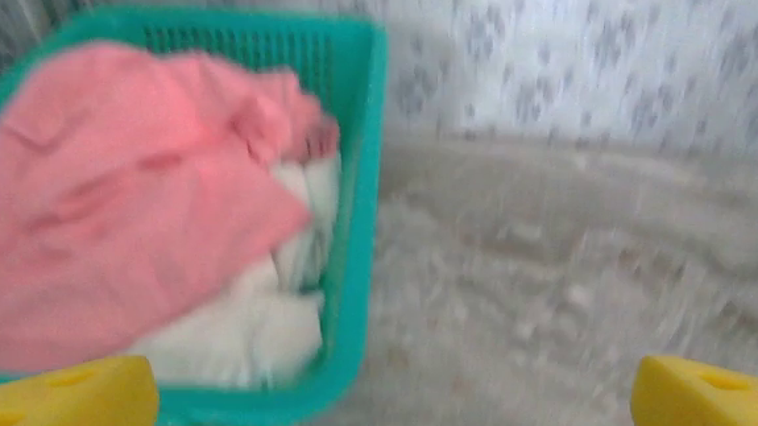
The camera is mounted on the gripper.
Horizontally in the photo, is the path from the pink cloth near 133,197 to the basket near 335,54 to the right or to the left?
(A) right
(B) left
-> (A)
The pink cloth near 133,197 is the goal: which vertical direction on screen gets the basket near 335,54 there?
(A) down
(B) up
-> (A)
